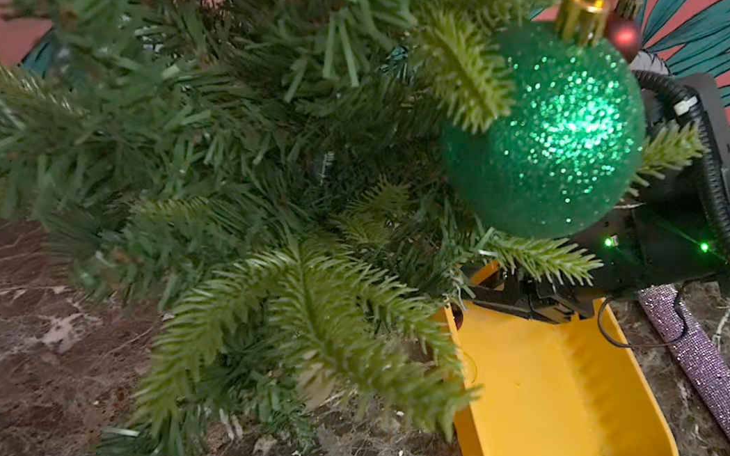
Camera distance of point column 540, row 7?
Close to 11.4 centimeters.
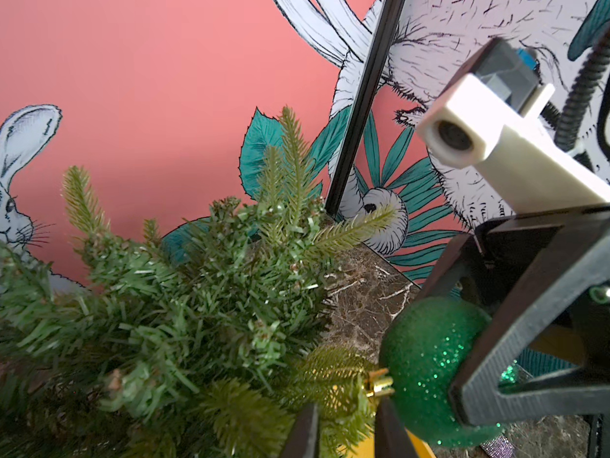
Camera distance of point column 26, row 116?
Close to 42.4 centimeters.
